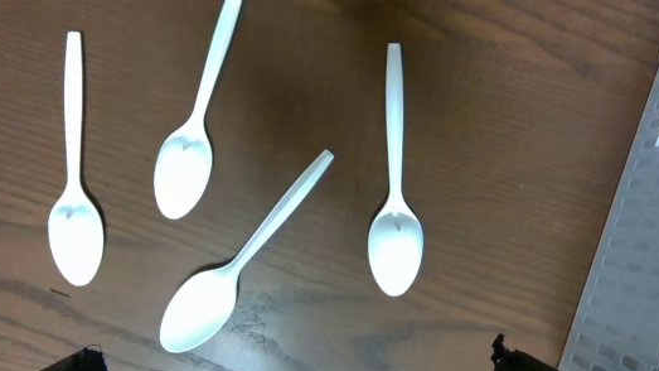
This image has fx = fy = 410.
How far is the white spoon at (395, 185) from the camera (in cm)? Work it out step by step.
Physical span ~ 17.0 cm
Opposite edges: (395, 44), (395, 295)
Span in the image = 295 - 44 = 251 px
Distance from the camera = focal length * physical span / span in the image = 410 * 17.0 / 251 = 27.8 cm
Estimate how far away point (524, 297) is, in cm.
28.5
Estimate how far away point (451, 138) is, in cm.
27.8
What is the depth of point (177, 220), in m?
0.279
